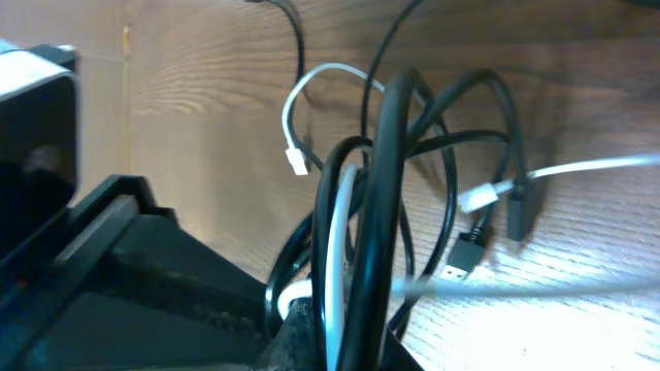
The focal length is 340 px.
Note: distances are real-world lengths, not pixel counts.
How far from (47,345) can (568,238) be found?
198 mm

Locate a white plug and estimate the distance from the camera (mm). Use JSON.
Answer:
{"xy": [296, 160], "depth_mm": 312}

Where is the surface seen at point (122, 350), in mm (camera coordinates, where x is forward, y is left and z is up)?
(82, 51, -41)

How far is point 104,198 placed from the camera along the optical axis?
122mm

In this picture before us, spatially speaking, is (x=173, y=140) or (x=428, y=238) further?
(x=173, y=140)

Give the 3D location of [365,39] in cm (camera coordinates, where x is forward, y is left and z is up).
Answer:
(24.7, -2.9, 10.7)

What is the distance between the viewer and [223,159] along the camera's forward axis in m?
0.43

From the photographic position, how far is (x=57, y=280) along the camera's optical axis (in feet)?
0.30

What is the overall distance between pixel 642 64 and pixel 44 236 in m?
0.22

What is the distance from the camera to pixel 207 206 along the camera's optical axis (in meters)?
0.48

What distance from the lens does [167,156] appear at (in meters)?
0.61

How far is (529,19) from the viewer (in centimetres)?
16.6

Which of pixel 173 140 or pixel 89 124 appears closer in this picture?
pixel 173 140

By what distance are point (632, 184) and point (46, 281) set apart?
0.702ft

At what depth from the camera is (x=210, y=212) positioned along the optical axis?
0.47 m

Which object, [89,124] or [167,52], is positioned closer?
[167,52]

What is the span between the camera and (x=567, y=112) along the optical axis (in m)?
0.16

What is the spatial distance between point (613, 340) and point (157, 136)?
2.314ft
